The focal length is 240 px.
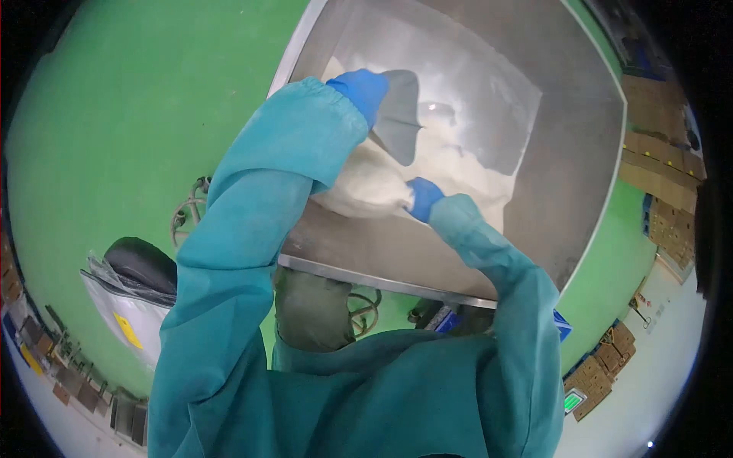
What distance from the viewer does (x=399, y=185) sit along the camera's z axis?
1.420ft

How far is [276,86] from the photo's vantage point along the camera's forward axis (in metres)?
0.200

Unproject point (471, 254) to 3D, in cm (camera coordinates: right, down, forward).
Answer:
(21.0, 2.7, 37.9)

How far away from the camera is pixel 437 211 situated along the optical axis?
1.302 ft

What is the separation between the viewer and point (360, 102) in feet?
0.746

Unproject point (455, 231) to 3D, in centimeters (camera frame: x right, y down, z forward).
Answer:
(17.8, -1.3, 38.6)

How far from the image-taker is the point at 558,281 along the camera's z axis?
17.60 inches

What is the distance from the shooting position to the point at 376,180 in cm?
40.5

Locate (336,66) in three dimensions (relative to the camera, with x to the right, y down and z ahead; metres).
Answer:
(-0.045, -0.453, 0.495)

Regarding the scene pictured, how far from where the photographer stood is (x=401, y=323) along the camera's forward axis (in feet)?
3.391

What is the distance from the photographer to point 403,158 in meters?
0.342

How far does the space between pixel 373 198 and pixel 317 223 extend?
11.3 centimetres

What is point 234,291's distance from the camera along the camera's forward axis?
205mm
